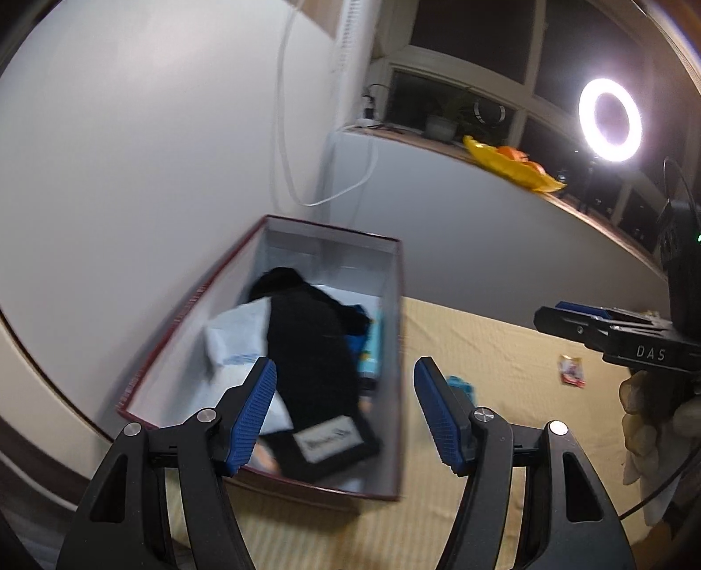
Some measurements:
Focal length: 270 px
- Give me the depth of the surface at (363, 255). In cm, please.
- approx. 36.5 cm
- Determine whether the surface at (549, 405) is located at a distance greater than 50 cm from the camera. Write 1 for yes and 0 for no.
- 0
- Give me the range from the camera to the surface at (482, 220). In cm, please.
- approx. 57.6 cm
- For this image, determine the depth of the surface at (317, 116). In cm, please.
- approx. 41.2 cm
